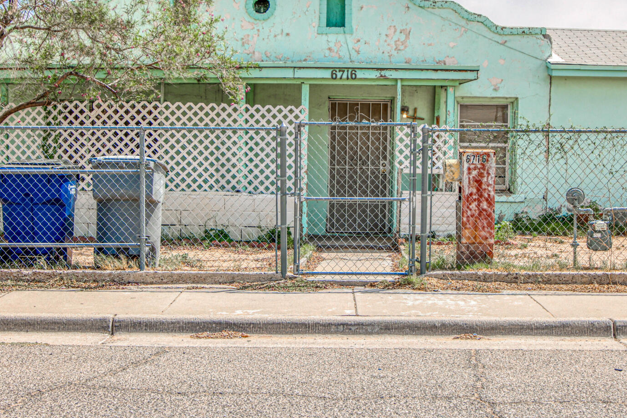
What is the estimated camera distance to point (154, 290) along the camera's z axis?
25.5ft

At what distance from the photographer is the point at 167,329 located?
662 centimetres

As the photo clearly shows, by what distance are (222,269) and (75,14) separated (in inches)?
155

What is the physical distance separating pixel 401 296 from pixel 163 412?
349 centimetres

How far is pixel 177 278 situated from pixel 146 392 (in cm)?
323

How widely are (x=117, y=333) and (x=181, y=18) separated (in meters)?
5.77

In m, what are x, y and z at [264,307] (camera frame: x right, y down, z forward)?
(-0.45, 0.90, 7.07)

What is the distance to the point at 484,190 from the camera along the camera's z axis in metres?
8.75

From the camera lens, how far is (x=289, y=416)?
4.46 meters

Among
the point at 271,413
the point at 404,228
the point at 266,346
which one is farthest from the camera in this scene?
the point at 404,228

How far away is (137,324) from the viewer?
6.62m

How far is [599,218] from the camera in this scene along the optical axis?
33.9ft

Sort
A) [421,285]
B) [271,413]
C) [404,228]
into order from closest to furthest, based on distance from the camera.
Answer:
[271,413] < [421,285] < [404,228]

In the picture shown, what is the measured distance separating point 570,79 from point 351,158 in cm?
418

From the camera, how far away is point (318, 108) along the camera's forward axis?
1341 centimetres

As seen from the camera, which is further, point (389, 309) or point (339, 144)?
point (339, 144)

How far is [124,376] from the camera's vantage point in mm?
5281

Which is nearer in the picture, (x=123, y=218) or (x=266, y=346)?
(x=266, y=346)

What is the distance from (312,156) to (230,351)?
7.05m

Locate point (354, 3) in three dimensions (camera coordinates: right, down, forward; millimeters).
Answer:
(691, -3501, 12431)

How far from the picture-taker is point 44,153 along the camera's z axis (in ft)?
39.9

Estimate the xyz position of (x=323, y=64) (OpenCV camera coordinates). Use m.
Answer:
(0.17, -2.38, 12.03)

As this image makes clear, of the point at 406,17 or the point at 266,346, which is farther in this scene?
the point at 406,17
